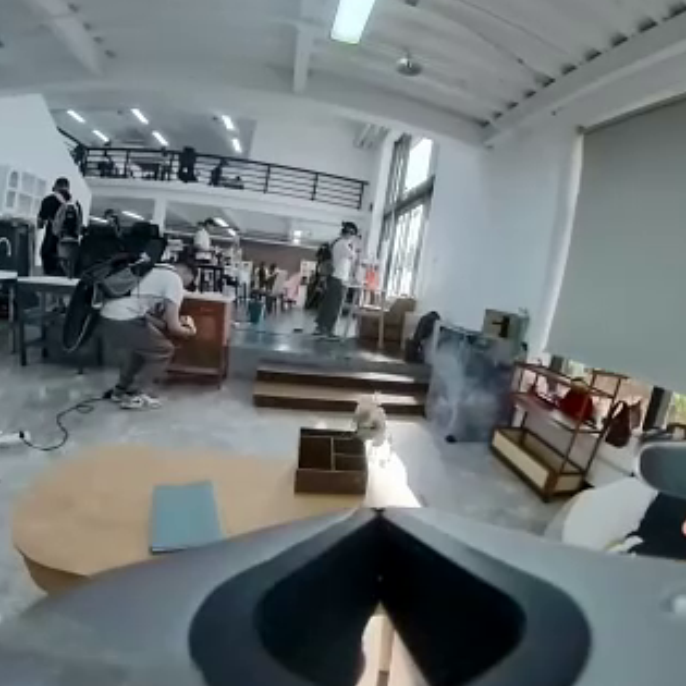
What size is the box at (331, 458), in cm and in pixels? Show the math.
Actual size ~ 16.4 cm
Edge pixels: (330, 492), (332, 431)
Apparent size = sqrt((332 - 330)**2 + (492 - 431)**2) = 61 px
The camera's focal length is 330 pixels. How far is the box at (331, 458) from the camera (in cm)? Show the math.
Distance from the camera = focal length * actual size / apparent size = 330 * 16.4 / 61 = 88.7 cm
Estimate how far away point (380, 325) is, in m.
3.95
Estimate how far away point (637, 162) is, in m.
1.56
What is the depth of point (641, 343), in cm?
156.9
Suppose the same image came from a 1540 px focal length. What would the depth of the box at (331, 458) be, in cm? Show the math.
Distance from the camera = focal length * actual size / apparent size = 1540 * 16.4 / 61 = 414.0 cm
